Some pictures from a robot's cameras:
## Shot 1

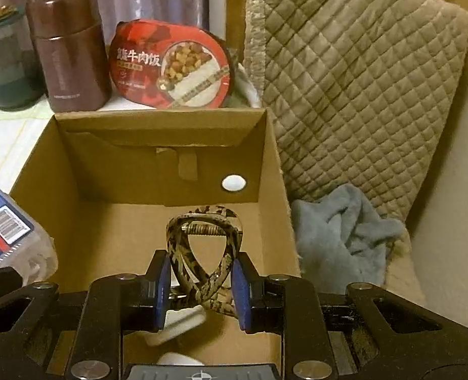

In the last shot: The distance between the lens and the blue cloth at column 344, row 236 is 63.7 cm.
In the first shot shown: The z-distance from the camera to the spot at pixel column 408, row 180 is 74.6 cm.
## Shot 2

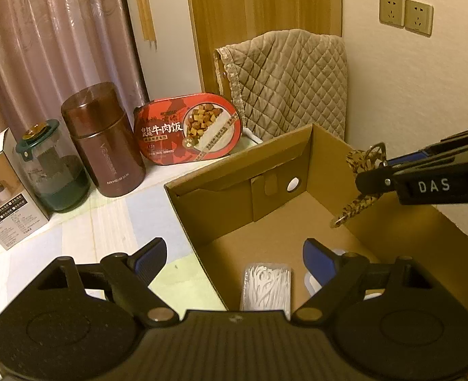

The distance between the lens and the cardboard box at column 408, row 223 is 23.6 cm.
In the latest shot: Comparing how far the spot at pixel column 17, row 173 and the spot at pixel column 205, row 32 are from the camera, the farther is the spot at pixel column 205, row 32.
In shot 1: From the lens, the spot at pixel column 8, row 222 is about 16.3 cm away.
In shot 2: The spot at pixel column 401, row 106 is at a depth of 61.2 cm.
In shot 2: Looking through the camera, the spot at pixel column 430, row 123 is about 54.5 cm away.
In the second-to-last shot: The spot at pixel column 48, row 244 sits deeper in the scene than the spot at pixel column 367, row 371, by 10.9 cm.
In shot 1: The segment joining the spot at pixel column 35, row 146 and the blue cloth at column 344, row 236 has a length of 51.0 cm.
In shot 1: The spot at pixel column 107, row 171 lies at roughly 39.0 cm from the camera.
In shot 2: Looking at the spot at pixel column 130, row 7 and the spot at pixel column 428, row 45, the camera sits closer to the spot at pixel column 428, row 45.
